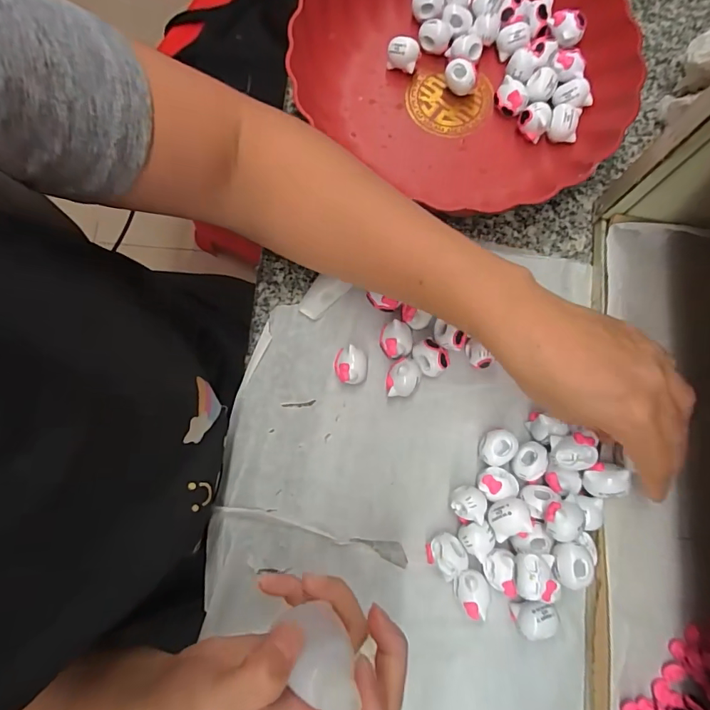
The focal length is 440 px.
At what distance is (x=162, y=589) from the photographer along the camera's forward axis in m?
0.361

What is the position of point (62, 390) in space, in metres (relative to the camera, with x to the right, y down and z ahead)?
(-0.121, 0.015, 0.182)

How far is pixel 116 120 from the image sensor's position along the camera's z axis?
0.643ft

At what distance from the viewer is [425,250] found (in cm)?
23.4

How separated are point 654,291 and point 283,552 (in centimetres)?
32.2

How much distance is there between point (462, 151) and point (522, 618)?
32.8 centimetres

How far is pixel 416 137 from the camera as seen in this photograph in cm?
35.1

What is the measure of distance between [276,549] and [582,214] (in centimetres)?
32.7

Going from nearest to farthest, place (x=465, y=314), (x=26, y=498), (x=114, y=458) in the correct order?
(x=26, y=498), (x=114, y=458), (x=465, y=314)

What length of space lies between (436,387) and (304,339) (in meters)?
0.099

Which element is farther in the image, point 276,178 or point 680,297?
point 680,297

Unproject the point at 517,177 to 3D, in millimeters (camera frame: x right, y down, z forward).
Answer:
(125, -137, 339)

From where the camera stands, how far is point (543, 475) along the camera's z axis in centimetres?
28.2

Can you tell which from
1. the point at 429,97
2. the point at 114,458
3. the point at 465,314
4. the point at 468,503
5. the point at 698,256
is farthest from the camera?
the point at 429,97

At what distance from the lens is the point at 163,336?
261 millimetres

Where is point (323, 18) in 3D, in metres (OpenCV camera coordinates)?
(-0.024, -0.264, 0.345)

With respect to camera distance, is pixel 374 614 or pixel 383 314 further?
pixel 383 314

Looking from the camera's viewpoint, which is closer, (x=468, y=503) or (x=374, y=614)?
(x=374, y=614)

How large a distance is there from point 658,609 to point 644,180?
25.9cm

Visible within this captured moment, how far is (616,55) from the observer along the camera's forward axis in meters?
0.322

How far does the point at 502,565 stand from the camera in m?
0.265

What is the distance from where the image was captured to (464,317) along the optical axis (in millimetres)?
237

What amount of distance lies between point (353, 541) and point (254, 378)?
12.7 centimetres
